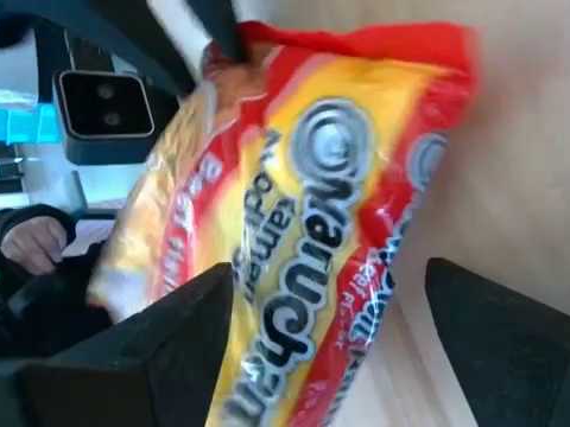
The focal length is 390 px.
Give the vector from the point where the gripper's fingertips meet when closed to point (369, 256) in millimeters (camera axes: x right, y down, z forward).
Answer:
(4, -9, -23)

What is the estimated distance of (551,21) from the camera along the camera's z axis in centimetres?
7.5

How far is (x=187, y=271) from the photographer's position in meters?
0.119

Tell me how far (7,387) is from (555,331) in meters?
0.074

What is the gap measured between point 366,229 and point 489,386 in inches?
1.54

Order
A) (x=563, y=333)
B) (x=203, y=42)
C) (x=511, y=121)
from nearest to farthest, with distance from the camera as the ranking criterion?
(x=563, y=333)
(x=511, y=121)
(x=203, y=42)

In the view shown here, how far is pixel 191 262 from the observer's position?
11.8 centimetres

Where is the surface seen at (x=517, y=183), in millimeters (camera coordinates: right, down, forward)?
(52, -7, 84)

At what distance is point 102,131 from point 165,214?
0.102 m

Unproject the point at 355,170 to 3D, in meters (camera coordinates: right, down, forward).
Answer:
(0.016, -0.010, 0.086)

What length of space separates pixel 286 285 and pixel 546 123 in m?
0.066

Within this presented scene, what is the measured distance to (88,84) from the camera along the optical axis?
20.8 cm

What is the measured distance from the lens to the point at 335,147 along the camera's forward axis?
8.8 cm

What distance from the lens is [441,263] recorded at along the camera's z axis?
0.096 m

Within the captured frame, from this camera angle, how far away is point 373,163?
0.275 ft

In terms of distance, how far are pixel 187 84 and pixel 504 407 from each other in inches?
5.55

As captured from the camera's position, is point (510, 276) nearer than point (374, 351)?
Yes

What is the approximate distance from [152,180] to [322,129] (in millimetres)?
77

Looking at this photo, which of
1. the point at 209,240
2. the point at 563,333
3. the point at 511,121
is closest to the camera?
the point at 563,333

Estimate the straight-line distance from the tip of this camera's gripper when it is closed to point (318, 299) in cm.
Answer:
2.0

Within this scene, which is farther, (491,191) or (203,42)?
(203,42)

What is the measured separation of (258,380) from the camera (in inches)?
3.62

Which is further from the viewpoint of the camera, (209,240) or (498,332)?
(209,240)

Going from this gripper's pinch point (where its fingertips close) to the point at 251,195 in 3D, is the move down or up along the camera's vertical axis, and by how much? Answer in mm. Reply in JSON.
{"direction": "up", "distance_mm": 23}

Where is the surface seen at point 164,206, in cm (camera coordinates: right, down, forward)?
(-4.1, -0.2, 13.3)

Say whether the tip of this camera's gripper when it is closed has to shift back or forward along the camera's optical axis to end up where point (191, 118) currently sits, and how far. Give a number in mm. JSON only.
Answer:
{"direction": "forward", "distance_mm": 24}

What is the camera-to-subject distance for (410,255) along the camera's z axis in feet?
0.355
